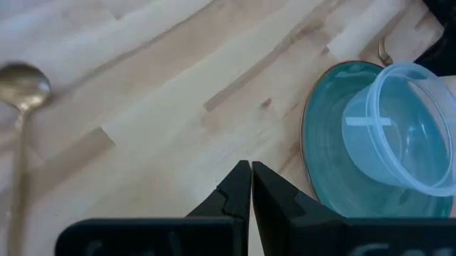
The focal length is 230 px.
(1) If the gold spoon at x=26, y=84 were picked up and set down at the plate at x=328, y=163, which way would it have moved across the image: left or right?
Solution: right
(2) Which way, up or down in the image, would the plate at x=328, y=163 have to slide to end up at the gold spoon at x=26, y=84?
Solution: up
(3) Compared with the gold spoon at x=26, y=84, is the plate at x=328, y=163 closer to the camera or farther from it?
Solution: farther
